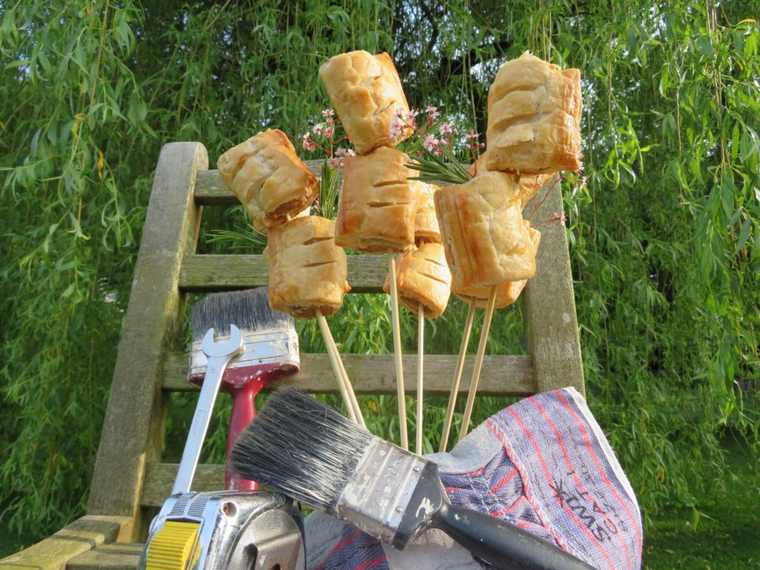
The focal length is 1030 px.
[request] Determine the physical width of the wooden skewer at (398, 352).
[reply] 0.3 cm
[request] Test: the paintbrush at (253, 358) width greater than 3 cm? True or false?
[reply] true
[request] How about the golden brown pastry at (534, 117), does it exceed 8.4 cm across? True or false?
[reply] false
